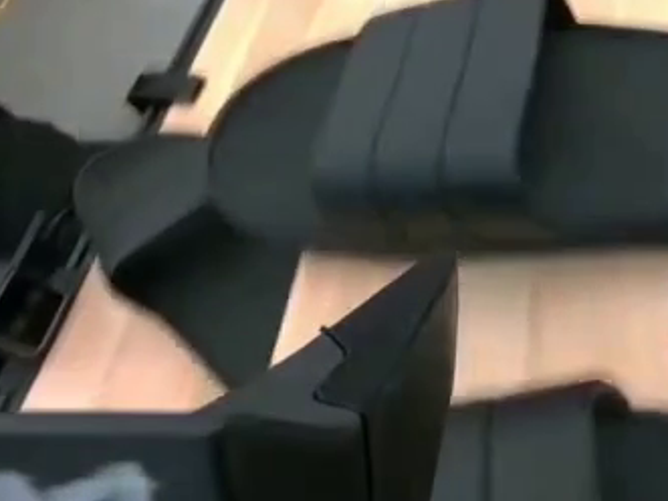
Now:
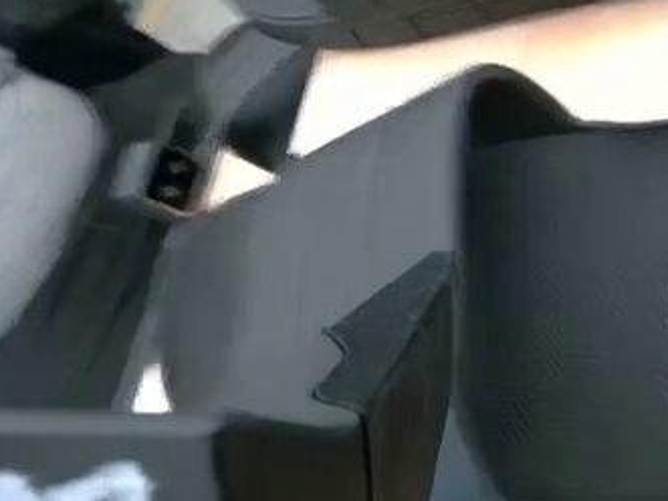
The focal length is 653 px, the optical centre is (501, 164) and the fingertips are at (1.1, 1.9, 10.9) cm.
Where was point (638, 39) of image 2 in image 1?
[655, 288]
